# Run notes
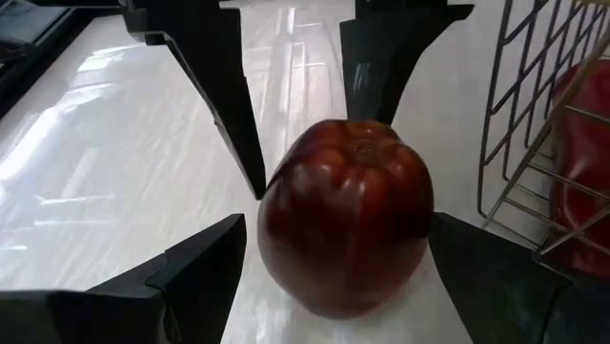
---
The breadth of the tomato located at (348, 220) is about 6.2 centimetres.
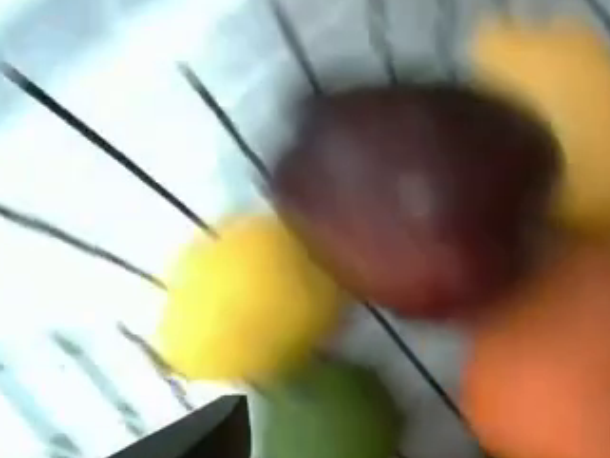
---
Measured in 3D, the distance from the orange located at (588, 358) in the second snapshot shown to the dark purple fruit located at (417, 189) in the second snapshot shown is 7.2 centimetres.
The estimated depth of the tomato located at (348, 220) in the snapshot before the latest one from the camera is 9.5 centimetres.
